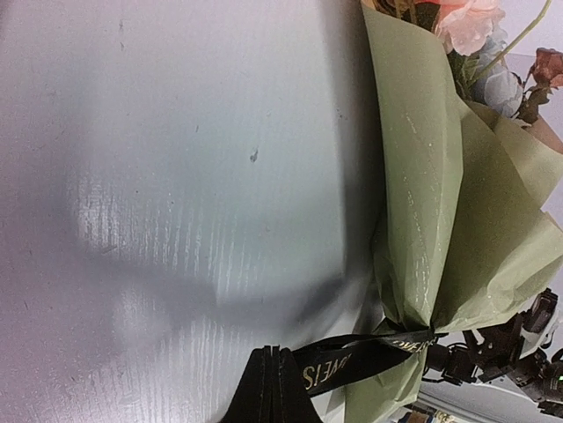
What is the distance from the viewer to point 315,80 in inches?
4.90

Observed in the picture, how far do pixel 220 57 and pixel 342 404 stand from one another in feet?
1.068

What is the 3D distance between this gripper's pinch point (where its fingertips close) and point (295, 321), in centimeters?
6.1

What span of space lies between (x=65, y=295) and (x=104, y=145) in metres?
0.042

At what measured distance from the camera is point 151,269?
85 millimetres

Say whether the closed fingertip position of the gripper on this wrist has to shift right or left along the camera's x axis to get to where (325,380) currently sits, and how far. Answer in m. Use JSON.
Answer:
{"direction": "right", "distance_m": 0.025}

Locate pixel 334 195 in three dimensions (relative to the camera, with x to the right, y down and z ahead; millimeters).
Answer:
(32, -6, 155)

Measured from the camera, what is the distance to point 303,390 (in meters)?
0.067

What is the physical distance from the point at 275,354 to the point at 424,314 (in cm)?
12.5

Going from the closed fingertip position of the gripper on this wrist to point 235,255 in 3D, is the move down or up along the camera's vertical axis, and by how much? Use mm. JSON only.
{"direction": "up", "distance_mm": 33}

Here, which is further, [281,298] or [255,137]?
[281,298]

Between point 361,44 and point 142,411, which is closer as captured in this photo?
point 142,411

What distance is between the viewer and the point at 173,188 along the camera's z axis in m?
0.086

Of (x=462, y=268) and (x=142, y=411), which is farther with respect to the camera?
(x=462, y=268)

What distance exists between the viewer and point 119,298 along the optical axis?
78 mm

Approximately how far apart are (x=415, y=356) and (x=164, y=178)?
230mm

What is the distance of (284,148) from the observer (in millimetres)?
119

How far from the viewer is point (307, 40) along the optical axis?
0.115 meters

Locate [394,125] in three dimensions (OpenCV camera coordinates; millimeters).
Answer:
(52, -35, 119)

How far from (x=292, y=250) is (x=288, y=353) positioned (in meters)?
0.057

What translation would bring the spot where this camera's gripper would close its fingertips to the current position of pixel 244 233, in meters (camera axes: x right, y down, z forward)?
(-0.012, -0.041, 0.018)

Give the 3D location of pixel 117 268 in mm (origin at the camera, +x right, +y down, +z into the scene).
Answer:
(-45, 18, 77)

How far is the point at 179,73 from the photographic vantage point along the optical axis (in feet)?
0.259

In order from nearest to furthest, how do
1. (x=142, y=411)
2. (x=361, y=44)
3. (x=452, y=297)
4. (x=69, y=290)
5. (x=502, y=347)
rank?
(x=69, y=290) → (x=142, y=411) → (x=361, y=44) → (x=452, y=297) → (x=502, y=347)

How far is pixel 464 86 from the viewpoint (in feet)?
0.529

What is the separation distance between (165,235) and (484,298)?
18.3cm

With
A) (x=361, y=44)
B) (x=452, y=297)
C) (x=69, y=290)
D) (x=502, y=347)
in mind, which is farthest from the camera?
(x=502, y=347)
